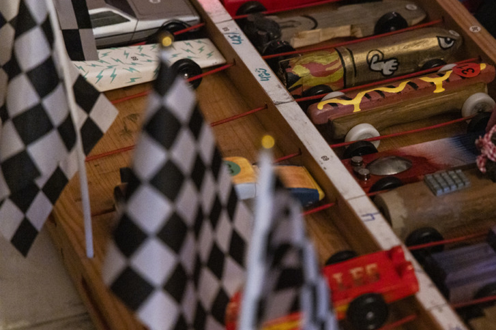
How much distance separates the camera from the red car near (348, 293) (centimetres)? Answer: 76.6 cm, roughly.
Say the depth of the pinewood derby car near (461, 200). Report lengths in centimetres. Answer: It's about 84.1 cm away.
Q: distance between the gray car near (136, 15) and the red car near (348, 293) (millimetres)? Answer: Around 387 mm.
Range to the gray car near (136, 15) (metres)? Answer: Depth: 1.023 m.
